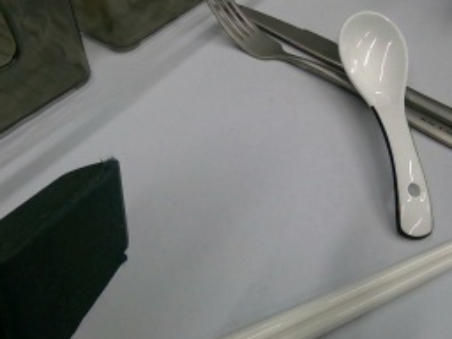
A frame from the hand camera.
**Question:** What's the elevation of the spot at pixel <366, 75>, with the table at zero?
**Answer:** around 20 mm

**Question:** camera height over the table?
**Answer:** around 148 mm

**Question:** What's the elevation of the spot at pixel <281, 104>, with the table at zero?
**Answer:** around 0 mm

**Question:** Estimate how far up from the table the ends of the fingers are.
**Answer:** around 59 mm

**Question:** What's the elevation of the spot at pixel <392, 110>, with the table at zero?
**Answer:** around 18 mm

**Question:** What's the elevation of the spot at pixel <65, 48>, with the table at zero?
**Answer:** around 27 mm

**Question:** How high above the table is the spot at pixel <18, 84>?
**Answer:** around 23 mm

